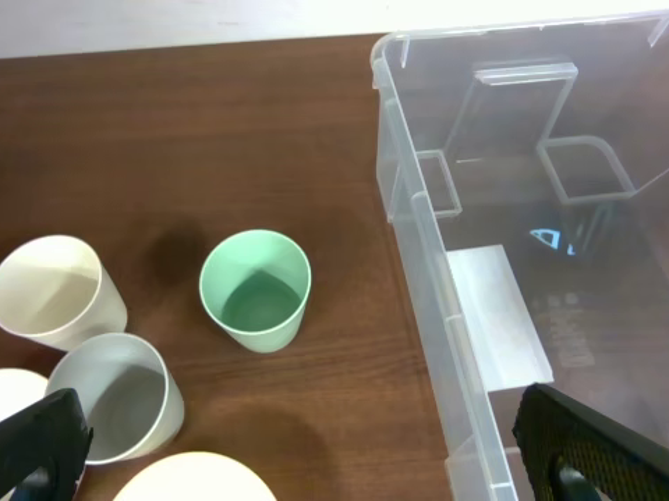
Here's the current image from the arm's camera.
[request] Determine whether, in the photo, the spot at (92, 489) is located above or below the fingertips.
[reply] below
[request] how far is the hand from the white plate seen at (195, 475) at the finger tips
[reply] 251 mm
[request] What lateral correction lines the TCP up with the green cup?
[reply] left by 40 mm
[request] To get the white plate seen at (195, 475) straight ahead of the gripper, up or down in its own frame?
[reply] down
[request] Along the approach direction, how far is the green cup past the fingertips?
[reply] 254 mm
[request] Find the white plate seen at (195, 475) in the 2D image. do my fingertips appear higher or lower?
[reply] higher
